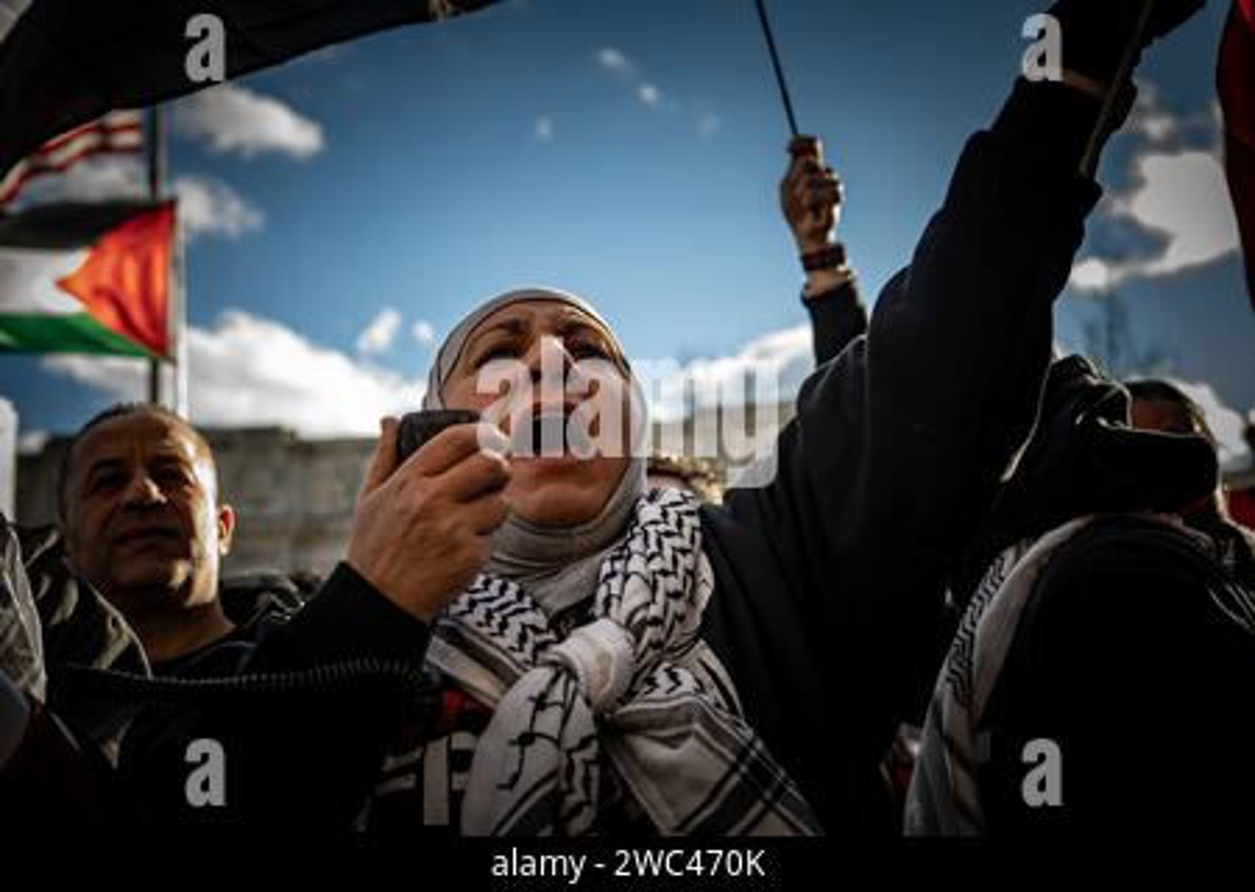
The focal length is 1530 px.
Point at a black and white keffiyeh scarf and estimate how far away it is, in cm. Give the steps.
Location: (612, 701)
Opposite edges: (461, 595), (818, 832)
Apparent size = sqrt((818 - 461)**2 + (832 - 595)**2) = 429 px
Physical size ~ 35.6 cm
Distance from the camera = focal length * physical size / apparent size = 1530 * 35.6 / 429 = 127.0 cm
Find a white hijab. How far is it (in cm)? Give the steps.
Location: (520, 536)
Opposite edges: (497, 296), (575, 600)
Apparent size = sqrt((575 - 497)**2 + (600 - 296)**2) = 314 px
Physical size ~ 29.7 cm
Distance from the camera = focal length * physical size / apparent size = 1530 * 29.7 / 314 = 144.7 cm
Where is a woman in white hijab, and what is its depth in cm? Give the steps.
Location: (757, 578)
Opposite edges: (467, 829), (1108, 126)
Apparent size = sqrt((1108 - 467)**2 + (829 - 126)**2) = 951 px
Physical size ~ 82.0 cm
Distance from the camera = focal length * physical size / apparent size = 1530 * 82.0 / 951 = 131.9 cm
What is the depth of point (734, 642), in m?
1.364
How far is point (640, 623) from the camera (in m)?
1.322
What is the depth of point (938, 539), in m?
1.320
